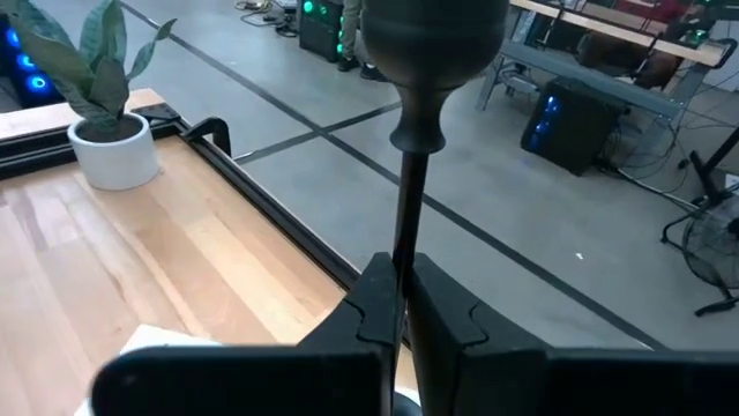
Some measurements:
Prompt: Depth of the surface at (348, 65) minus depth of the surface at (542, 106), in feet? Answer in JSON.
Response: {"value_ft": 2.4}

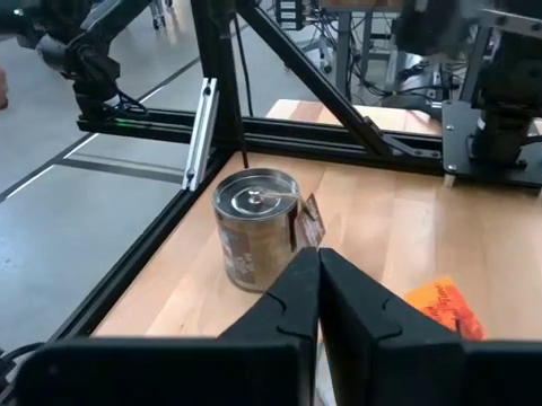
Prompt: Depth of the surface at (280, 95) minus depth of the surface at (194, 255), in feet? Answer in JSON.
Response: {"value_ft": 7.5}

